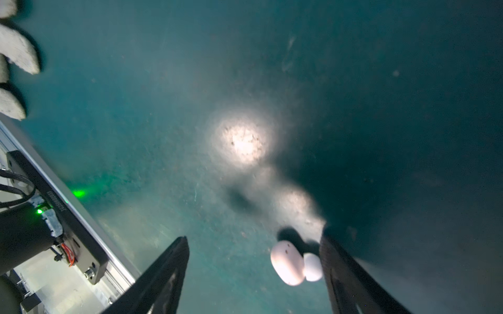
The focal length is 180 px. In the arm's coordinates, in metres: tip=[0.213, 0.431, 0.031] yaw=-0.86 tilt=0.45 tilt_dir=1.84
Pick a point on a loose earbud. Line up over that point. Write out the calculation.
Loose earbud: at (288, 262)
Going straight down, the gripper lands at: (262, 223)
Offset right in the picture ≈ 0.019 m
Offset up in the picture ≈ -0.010 m
Picture right, in the arm's axes = (cos(yaw), sin(yaw)) = (cos(-0.86), sin(-0.86)) = (0.652, -0.758)
Picture up, in the arm's axes = (-sin(yaw), cos(yaw)) = (0.758, 0.652)
Move = offset right × picture right + offset up × picture up = 0.019 × (0.652, -0.758) + (-0.010) × (0.758, 0.652) = (0.005, -0.021) m
New position = tip + move = (0.213, 0.431) + (0.005, -0.021) = (0.218, 0.410) m
Length of the move = √(0.005² + (-0.021)²) = 0.022 m
Lined up before the move (within 0.02 m)? 0.022 ≥ 0.02, so no
